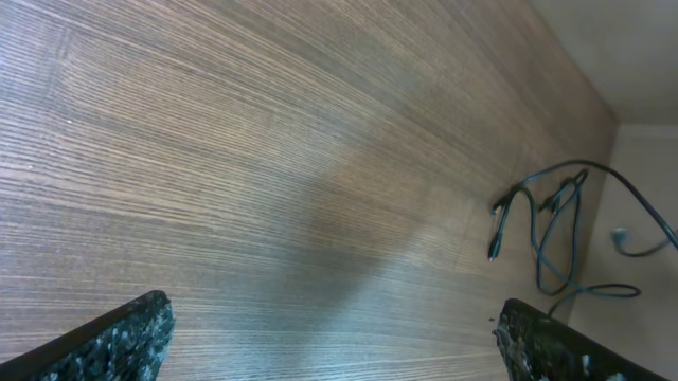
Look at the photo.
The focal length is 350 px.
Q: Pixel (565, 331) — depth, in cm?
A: 7.2 cm or so.
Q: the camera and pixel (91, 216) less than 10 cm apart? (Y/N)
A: N.
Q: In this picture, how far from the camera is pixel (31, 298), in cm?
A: 20.4 cm from the camera.
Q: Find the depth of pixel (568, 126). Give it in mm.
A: I'd say 599 mm.
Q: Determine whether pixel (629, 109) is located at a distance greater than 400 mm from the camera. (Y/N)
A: Y.
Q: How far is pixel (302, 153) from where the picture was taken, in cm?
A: Close to 29.8 cm.
